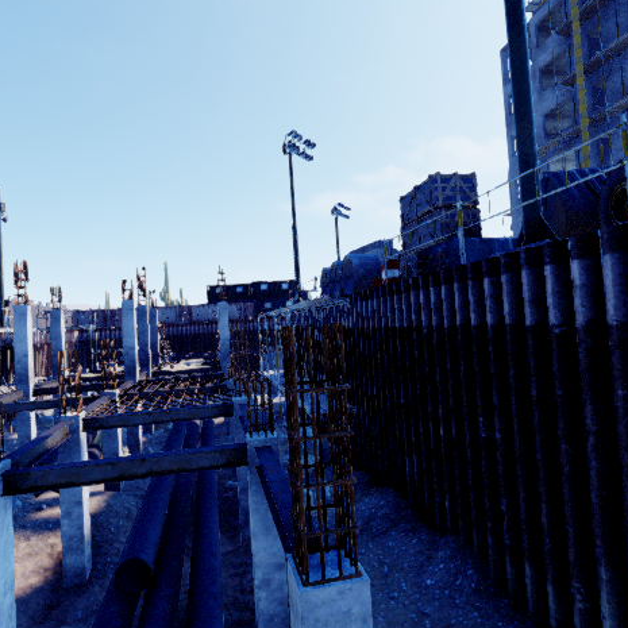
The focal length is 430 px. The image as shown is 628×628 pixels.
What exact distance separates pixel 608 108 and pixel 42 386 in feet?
130

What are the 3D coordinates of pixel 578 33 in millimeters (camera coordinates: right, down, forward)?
(18692, -19913, 31103)

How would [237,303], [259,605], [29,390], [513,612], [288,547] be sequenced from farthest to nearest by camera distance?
[237,303] → [29,390] → [259,605] → [513,612] → [288,547]

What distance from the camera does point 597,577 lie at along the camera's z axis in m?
6.33

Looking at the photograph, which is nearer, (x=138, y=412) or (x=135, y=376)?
(x=138, y=412)

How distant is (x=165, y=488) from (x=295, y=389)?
34.3ft

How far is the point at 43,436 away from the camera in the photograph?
1030cm

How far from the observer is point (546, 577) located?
7.31m

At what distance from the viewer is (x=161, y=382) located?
21274 mm

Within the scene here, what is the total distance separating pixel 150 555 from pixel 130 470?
2.03m

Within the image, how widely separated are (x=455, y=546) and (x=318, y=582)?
274 inches

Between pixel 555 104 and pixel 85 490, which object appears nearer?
pixel 85 490

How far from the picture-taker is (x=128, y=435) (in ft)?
71.3

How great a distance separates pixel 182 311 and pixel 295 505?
5205 centimetres

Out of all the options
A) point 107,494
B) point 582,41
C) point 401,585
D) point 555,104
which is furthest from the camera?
point 555,104

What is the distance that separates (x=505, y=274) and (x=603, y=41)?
116 feet

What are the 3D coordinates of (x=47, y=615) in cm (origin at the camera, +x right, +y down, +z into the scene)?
(-702, 793, 1123)

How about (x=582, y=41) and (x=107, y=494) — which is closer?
(x=107, y=494)

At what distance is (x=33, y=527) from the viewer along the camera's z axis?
45.9 feet

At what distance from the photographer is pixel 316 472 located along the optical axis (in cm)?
371

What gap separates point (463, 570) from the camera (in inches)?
347

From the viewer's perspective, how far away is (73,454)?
39.9ft

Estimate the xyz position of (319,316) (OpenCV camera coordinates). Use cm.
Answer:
(21, 13, 2006)
